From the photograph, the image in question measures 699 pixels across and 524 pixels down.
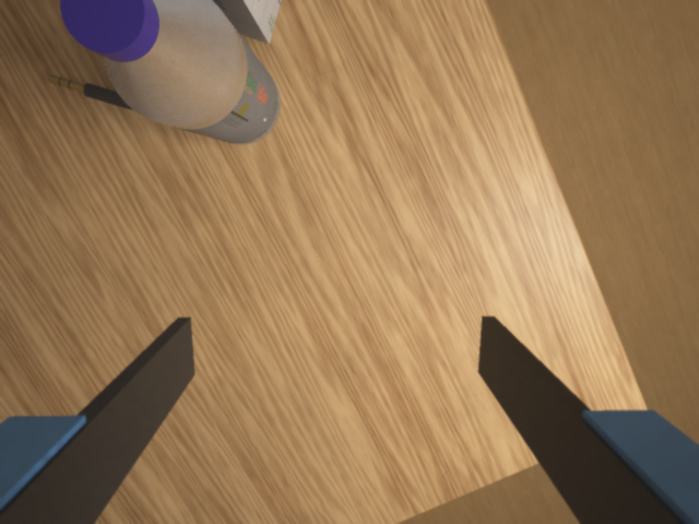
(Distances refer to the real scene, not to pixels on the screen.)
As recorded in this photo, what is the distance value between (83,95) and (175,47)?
0.760 ft

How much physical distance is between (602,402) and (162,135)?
1.501ft

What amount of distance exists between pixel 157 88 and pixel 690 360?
1.576 meters

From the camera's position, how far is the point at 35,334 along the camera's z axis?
40.4 centimetres

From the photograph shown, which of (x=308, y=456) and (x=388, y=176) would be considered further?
(x=308, y=456)

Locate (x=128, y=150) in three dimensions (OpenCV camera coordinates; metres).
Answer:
(-0.184, -0.093, 0.375)

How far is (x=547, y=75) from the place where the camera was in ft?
3.785

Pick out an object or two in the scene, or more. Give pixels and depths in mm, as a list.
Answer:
- bottle (179, 64): 196 mm
- plug (91, 91): 356 mm

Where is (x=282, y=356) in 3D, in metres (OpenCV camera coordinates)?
(-0.061, 0.086, 0.409)

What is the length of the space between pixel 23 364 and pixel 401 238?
0.359 metres

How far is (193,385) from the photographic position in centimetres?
41.4

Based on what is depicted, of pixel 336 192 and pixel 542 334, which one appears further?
pixel 542 334

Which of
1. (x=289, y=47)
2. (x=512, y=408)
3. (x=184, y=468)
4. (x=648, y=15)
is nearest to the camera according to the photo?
(x=512, y=408)

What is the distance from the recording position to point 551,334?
16.02 inches

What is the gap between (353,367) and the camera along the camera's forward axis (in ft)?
1.351

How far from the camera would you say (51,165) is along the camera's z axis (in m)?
0.377

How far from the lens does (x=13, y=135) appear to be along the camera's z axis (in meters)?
0.372

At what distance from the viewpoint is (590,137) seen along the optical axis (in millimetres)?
1183
